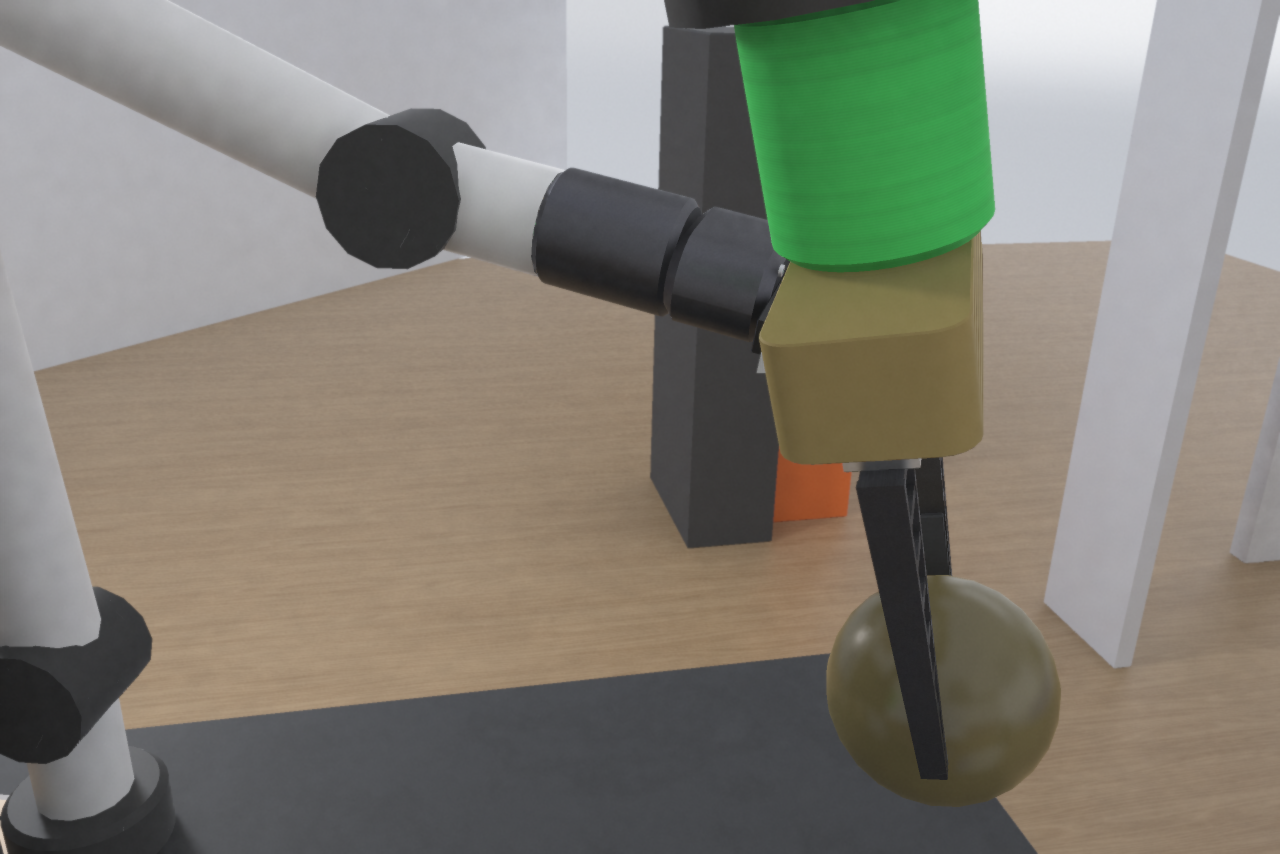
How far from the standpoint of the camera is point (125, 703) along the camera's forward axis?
6.121 feet

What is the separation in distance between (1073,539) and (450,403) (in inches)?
71.81

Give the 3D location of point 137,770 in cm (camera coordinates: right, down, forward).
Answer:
(-27.1, 18.5, 58.3)

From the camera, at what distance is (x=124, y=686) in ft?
1.800

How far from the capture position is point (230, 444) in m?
2.912

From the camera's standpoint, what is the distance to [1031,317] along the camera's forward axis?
166.97 inches

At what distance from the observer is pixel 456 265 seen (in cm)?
481.9

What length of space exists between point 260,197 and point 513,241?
12.625 feet

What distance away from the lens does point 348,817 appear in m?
0.602

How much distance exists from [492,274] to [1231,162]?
3395 mm

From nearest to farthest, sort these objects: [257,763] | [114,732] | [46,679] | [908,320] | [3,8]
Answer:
1. [908,320]
2. [3,8]
3. [46,679]
4. [114,732]
5. [257,763]

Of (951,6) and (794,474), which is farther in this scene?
(794,474)

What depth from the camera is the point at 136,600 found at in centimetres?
217.4

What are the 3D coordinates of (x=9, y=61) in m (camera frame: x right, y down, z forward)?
(-1.836, -1.064, 3.148)

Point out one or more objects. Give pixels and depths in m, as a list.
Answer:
- ball (976, 695): 0.288 m

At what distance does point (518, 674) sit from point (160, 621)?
0.729 m

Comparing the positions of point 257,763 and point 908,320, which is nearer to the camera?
point 908,320

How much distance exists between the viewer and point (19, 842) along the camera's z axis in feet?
1.761
